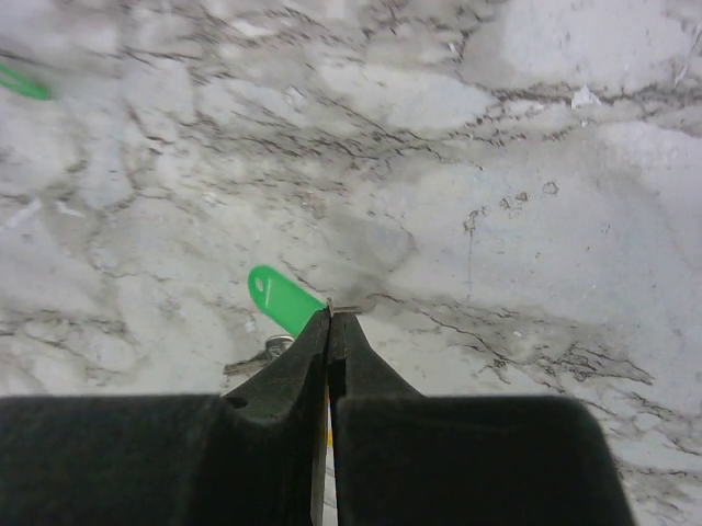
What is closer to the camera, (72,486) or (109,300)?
(72,486)

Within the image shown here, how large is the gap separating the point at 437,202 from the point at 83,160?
196 mm

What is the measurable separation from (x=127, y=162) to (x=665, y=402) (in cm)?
29.4

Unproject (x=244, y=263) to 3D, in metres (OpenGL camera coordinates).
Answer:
(-0.058, 0.001, -0.231)

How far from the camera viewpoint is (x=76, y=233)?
255mm

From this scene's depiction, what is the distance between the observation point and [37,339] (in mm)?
288

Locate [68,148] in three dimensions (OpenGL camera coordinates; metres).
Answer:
(-0.159, 0.065, -0.239)

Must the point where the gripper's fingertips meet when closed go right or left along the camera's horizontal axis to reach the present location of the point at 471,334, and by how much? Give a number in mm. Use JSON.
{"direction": "right", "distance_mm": 64}

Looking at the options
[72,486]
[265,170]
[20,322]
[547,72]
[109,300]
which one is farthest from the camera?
[20,322]

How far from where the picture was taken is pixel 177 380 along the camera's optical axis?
10.51 inches

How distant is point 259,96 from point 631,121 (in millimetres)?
160

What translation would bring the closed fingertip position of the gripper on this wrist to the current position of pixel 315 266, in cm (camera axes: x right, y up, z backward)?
(-1.2, 1.7, -7.2)

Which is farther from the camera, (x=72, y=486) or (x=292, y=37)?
(x=292, y=37)

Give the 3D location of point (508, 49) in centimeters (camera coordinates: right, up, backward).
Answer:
(6.3, 8.7, -17.3)

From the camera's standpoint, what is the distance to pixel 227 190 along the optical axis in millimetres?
222

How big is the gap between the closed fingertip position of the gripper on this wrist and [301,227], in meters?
0.080

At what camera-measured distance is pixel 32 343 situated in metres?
0.291

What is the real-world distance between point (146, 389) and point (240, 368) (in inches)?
2.90

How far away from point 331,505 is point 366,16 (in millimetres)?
184

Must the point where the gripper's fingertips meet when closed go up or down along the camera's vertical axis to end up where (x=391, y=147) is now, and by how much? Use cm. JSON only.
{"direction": "up", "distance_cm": 7.2}

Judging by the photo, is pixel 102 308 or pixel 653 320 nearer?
pixel 653 320

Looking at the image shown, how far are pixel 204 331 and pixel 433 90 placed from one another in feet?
0.587

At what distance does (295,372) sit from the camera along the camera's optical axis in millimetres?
91

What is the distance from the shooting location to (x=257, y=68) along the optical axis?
0.658 ft

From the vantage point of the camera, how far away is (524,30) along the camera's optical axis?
17.0 centimetres

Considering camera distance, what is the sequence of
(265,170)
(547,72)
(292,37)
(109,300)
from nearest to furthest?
(547,72)
(292,37)
(265,170)
(109,300)

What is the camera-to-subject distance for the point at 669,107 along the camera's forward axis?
165 mm
